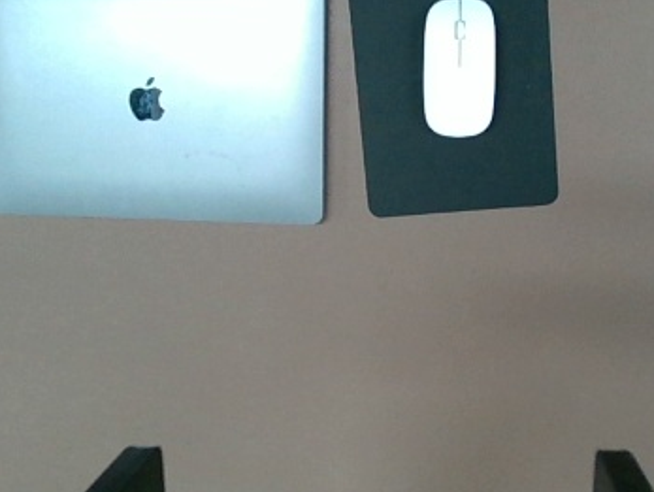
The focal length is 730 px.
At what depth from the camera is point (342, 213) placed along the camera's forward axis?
642 millimetres

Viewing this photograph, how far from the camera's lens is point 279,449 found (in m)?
0.699

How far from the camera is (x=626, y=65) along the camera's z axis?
1.890ft

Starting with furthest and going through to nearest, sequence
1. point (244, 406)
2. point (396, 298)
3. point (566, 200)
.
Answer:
point (244, 406) > point (396, 298) > point (566, 200)

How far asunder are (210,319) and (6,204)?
0.206 meters

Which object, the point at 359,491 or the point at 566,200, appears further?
the point at 359,491

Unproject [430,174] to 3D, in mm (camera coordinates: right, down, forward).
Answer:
(90, -62, 622)

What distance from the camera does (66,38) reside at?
2.104ft

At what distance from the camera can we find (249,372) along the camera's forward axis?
68.7cm

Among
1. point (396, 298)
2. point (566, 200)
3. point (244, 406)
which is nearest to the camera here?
point (566, 200)

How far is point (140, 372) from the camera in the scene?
27.69 inches

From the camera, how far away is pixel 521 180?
0.611 meters

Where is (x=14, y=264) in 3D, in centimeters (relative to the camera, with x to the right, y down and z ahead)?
(-27.8, 1.6, 69.9)

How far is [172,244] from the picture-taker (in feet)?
2.202

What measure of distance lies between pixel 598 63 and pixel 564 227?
0.142 metres

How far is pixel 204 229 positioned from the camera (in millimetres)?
664

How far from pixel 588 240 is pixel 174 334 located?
14.99 inches

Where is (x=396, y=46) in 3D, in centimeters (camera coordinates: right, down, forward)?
(5.9, -16.7, 60.3)

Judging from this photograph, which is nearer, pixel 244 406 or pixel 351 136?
pixel 351 136

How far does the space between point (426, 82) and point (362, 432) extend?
0.324 metres

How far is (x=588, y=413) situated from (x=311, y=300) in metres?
0.271

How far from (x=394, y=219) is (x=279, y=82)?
0.152m

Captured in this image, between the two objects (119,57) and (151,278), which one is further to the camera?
(151,278)
